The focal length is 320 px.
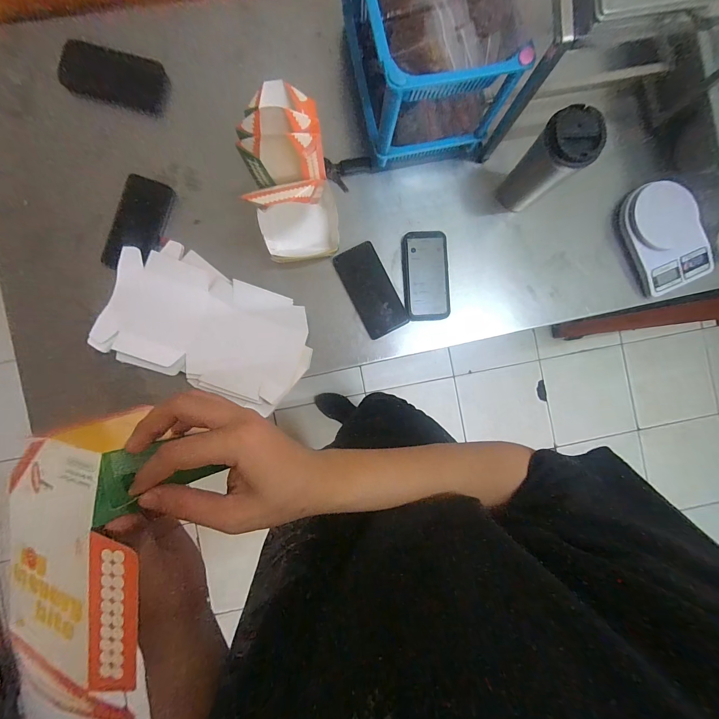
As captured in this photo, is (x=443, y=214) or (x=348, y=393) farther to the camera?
(x=348, y=393)

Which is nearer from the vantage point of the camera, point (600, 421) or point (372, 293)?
point (372, 293)

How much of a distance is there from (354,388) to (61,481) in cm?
116.3

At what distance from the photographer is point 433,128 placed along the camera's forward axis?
0.539 m

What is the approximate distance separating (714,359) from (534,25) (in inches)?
66.98

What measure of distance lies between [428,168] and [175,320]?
520 mm

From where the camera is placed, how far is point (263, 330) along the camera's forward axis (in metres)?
0.553

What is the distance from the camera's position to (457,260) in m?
0.615

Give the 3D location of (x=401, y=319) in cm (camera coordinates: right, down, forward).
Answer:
(7.6, -7.3, 58.8)

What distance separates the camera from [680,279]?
589 millimetres

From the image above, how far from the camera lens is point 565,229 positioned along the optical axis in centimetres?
59.7

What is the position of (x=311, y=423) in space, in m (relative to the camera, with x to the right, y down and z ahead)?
(-0.203, 0.270, 1.352)

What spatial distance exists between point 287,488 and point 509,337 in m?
1.368

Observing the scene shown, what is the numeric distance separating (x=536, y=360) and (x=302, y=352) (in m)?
1.212

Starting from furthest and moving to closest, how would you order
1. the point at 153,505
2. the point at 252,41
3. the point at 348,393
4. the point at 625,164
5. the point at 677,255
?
the point at 348,393, the point at 625,164, the point at 677,255, the point at 252,41, the point at 153,505

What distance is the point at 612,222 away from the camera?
1.969ft

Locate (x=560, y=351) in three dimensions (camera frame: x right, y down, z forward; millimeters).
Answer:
(874, -33, 1399)

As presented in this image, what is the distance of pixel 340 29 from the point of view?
52.0cm

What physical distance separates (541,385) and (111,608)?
1.530 m

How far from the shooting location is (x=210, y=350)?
1.804ft

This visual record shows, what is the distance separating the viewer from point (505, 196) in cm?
59.0

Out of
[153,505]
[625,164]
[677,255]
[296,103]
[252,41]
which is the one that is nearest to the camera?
[153,505]
